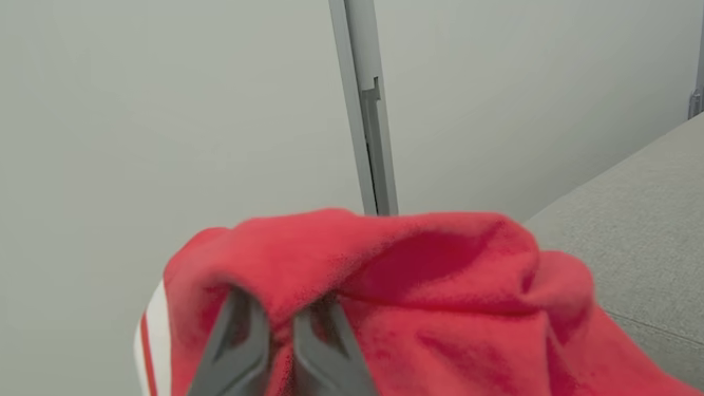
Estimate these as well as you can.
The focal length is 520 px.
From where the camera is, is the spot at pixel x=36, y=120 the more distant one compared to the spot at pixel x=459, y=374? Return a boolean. true
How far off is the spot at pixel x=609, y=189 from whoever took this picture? That's 25.8 inches.
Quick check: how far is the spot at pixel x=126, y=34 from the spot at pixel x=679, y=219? Best guess: 23.7 inches.
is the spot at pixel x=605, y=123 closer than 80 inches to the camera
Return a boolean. true
